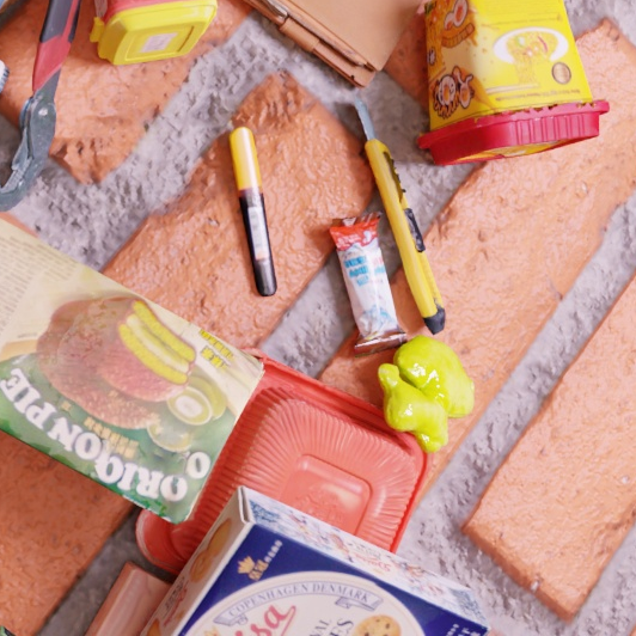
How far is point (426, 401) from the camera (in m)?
0.774
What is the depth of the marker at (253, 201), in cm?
79.1
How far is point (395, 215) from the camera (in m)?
0.807
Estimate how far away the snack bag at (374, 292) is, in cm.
80.5
